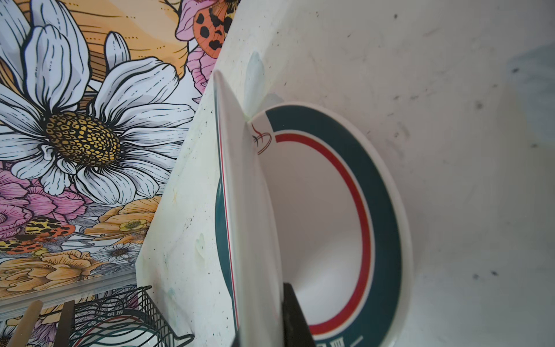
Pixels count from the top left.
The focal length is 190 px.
> please estimate depth for the teal-banded plate at pixel column 384, row 210
roughly 0.096 metres
> Is the separation between the point at column 397, row 16 and the camera under 0.05 metres?
no
> Is the point at column 153, row 238 nearer than 0.7 metres to the camera or not?
yes
> So how far away from us is the point at column 262, row 115 in this picture?
roughly 0.158 metres
> Would you say the point at column 482, row 245 sits under 0.052 metres away from the camera?
no
